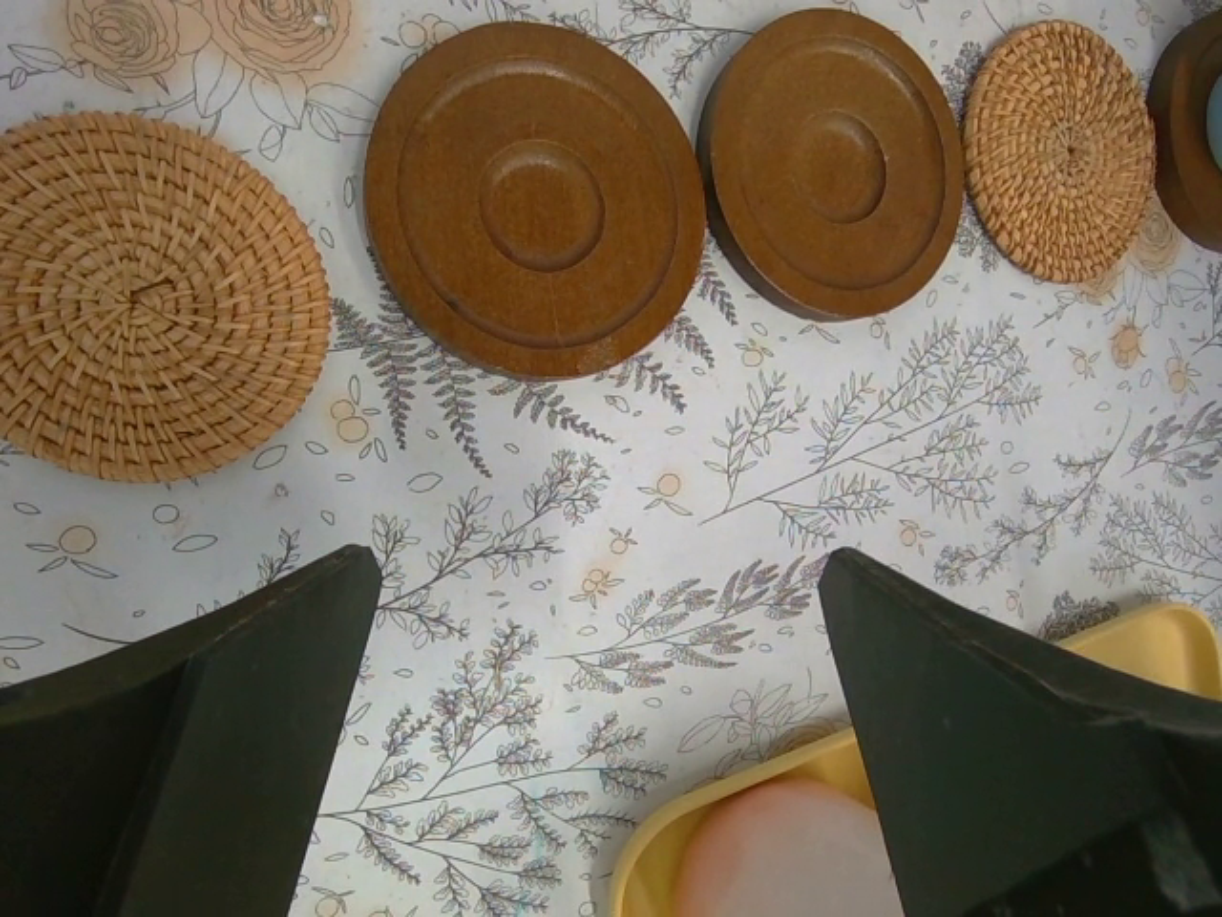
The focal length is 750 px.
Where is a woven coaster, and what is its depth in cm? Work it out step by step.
Position in the image: (167, 304)
Edges: (165, 125), (165, 480)
Apparent size = 480 - 125 = 355 px
Real size ≈ 9.6 cm
Depth = focal length * real size / apparent size = 750 * 9.6 / 355 = 20.3 cm
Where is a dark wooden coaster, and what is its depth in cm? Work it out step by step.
Position in the image: (537, 201)
Edges: (365, 200), (701, 200)
Apparent size = 701 - 365 = 336 px
Real size ≈ 10.6 cm
Depth = focal length * real size / apparent size = 750 * 10.6 / 336 = 23.7 cm
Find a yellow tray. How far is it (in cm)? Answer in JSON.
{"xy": [1165, 644], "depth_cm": 34.4}
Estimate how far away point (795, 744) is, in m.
0.28
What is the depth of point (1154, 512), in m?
0.34
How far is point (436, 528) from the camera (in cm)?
23.3
